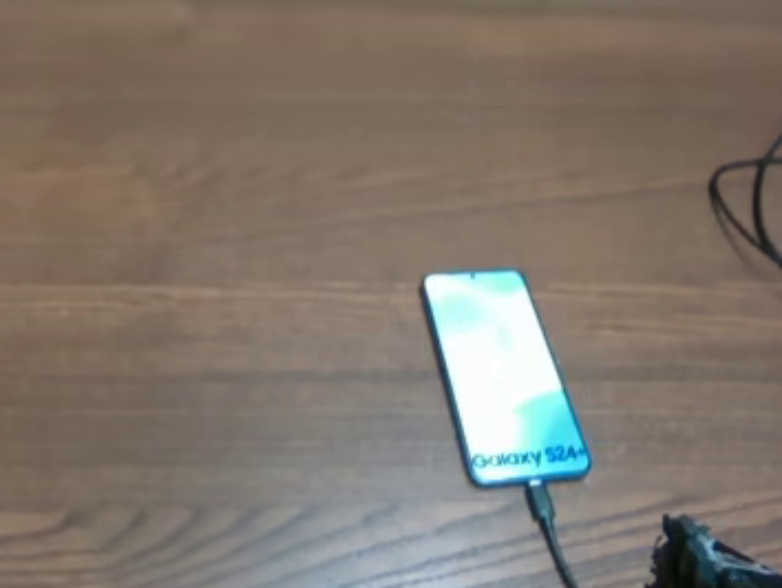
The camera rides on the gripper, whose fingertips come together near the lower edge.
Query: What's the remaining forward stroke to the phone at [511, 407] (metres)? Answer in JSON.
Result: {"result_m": 0.307}
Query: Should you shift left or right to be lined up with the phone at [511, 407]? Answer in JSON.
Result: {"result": "right"}
